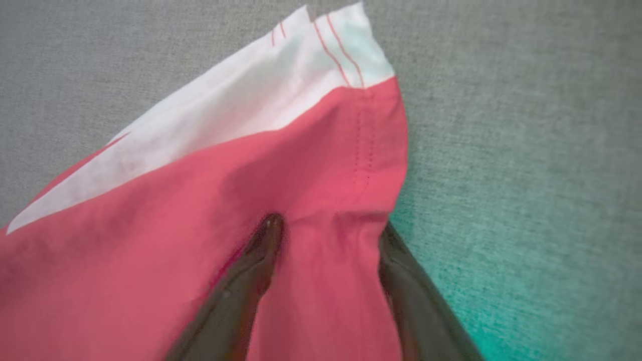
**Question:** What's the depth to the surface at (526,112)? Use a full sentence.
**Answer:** The estimated depth of the surface at (526,112) from the camera is 77 millimetres.

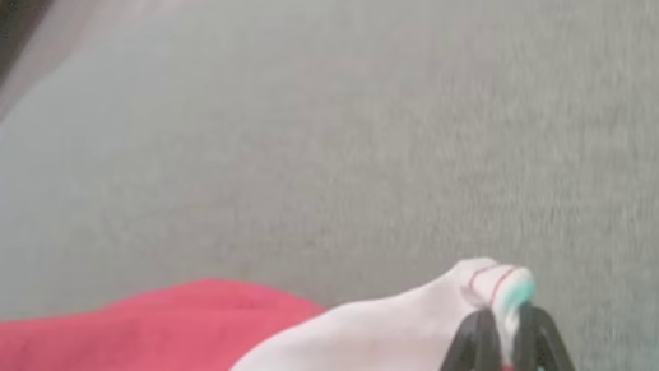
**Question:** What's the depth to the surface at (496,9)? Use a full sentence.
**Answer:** The estimated depth of the surface at (496,9) from the camera is 250 millimetres.

